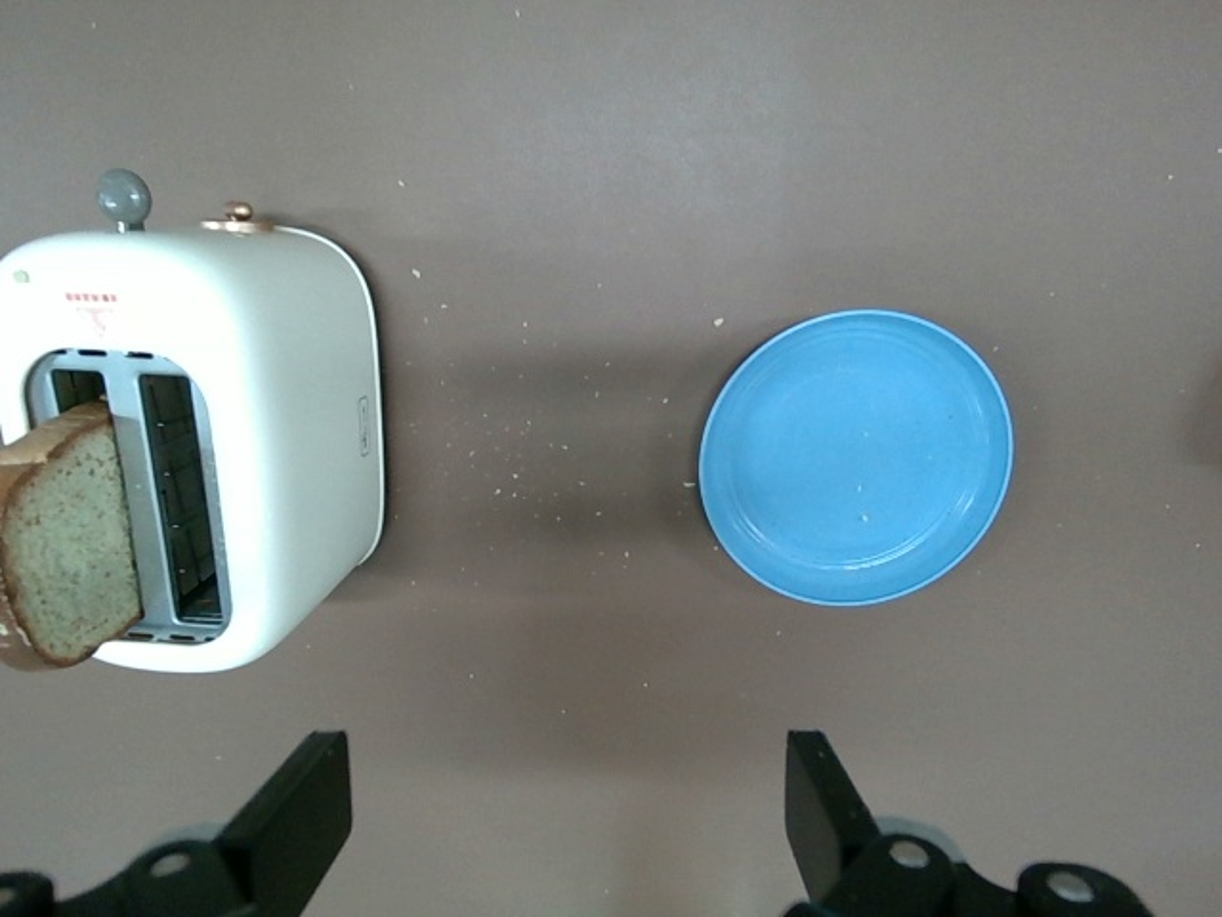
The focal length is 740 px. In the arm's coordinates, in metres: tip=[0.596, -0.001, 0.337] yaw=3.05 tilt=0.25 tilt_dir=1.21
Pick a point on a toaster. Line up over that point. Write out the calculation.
Toaster: pixel (249, 438)
Where the gripper would land: (635, 391)
Error right in the picture ≈ -0.173 m
Error up in the picture ≈ 0.017 m, after correcting for the viewing angle (in raw pixels, the point is below the landing spot)
Picture right, in the arm's axes = (cos(yaw), sin(yaw)) = (cos(3.05), sin(3.05)) = (-0.996, 0.091)
Picture up, in the arm's axes = (-sin(yaw), cos(yaw)) = (-0.091, -0.996)
Move = error right · picture right + error up · picture up = -0.173 · (-0.996, 0.091) + 0.017 · (-0.091, -0.996) = (0.171, -0.033) m
New position = tip + move = (0.596, -0.001) + (0.171, -0.033) = (0.767, -0.034) m
Length of the move = √(0.171² + (-0.033)²) = 0.174 m
Lined up to begin with (within 0.02 m)? 0.174 ≥ 0.02, so no
